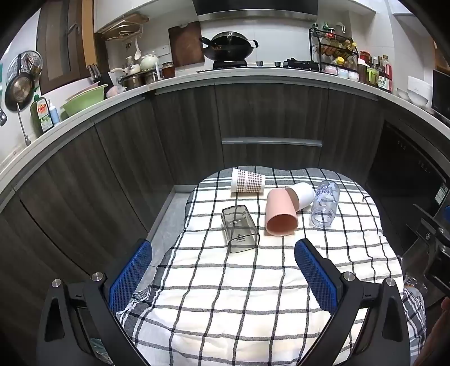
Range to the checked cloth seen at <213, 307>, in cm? 27
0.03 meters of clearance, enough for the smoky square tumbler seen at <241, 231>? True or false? False.
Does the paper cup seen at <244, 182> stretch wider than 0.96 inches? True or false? True.
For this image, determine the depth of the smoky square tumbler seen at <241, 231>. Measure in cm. 39
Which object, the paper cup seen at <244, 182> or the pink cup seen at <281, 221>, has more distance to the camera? paper cup
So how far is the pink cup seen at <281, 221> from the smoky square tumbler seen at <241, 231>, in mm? 100
